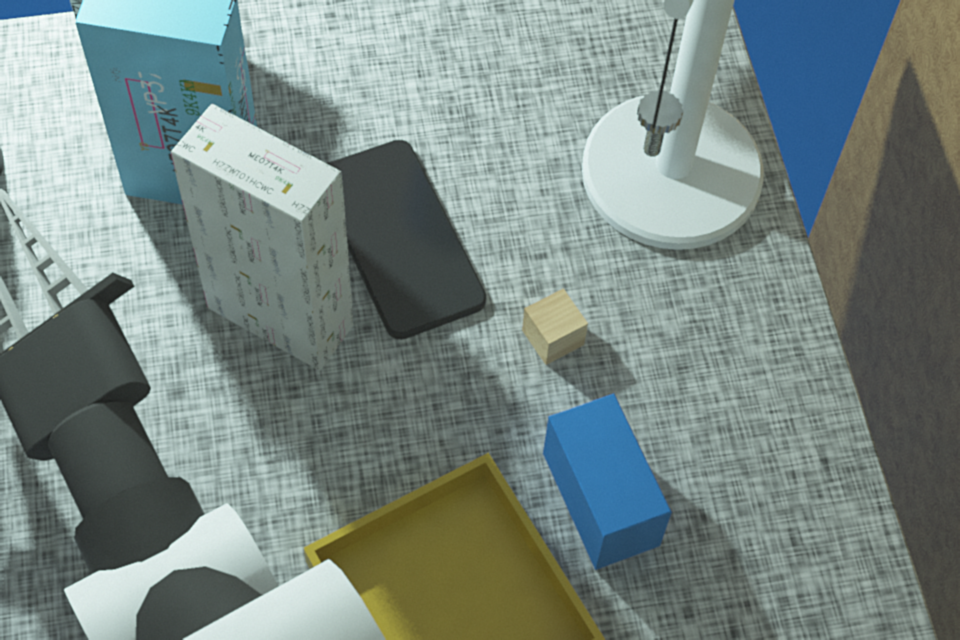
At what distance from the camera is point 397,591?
983mm

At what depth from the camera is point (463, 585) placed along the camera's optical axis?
0.986 m

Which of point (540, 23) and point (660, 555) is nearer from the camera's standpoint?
point (660, 555)

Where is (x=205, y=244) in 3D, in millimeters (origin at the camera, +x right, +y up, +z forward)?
(-167, 46, 995)

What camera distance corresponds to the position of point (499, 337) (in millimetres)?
1072

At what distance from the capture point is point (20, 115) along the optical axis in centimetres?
114.7

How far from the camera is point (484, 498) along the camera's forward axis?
1.014m

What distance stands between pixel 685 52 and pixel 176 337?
373 millimetres

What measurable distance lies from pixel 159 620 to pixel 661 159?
487mm

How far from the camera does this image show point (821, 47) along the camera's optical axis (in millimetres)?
2319

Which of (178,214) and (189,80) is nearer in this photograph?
(189,80)

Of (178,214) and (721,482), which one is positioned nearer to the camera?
(721,482)

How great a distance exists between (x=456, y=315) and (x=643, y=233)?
14.0 cm

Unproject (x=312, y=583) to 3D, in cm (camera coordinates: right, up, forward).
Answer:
(-7.2, -11.3, 70.3)

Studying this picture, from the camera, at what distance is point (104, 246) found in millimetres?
1097

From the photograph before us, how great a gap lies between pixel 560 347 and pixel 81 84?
1.303 feet

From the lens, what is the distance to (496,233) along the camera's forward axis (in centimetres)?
111.1
